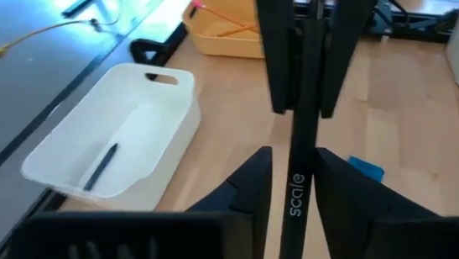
Tell me if the wider white bin seen at x=137, y=112 would slide into a 3 in opening without touching the sides.
=> no
If you measured straight from the yellow bin seen at x=228, y=0 to the wider white bin seen at x=137, y=112 with a ruler, what would you get? Round it. Reply in plain English.
=> Estimated: 12 in.
whats closer to the camera the yellow bin seen at x=228, y=0 or the black pen seen at x=109, y=155
Reply in plain English.
=> The black pen is nearer.
